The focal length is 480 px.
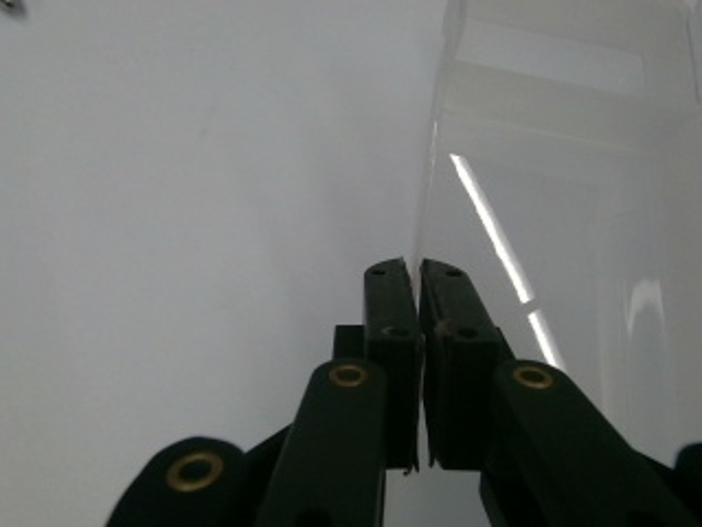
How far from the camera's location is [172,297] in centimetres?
14.1

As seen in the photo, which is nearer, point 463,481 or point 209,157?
point 463,481

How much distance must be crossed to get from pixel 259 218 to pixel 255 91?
0.176 feet

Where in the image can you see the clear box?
(610, 220)

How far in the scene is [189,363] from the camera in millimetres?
134

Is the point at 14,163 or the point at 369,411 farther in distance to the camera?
the point at 14,163

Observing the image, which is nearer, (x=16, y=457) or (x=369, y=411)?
(x=369, y=411)

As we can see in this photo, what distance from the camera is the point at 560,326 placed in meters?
0.150

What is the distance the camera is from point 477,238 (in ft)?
0.532

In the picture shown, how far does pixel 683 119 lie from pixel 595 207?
0.068m

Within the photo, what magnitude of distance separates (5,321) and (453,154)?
151 mm

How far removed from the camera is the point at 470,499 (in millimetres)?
115

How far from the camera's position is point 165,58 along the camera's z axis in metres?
0.179

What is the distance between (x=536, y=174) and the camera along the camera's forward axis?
176 mm

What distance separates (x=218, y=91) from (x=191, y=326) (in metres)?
0.089

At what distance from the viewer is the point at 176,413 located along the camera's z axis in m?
0.128

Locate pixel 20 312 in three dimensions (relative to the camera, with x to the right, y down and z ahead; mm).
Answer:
(-93, 14, 136)

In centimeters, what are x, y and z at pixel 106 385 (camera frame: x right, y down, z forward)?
(-6.6, 3.3, 12.9)
